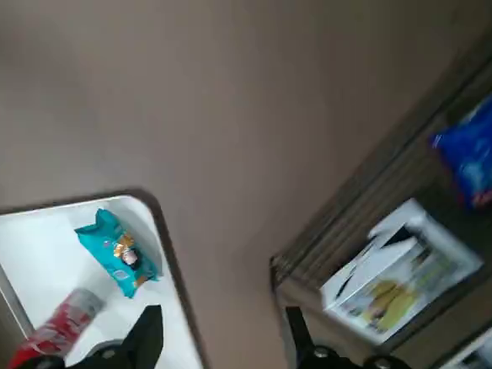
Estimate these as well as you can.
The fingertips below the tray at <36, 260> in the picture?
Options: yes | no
yes

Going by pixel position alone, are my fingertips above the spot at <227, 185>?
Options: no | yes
no

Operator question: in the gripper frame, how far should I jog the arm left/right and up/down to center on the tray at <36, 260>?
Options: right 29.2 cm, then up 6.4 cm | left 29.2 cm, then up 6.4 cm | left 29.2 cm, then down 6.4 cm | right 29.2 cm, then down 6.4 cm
left 29.2 cm, then down 6.4 cm

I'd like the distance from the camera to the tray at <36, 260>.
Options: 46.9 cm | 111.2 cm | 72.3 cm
46.9 cm

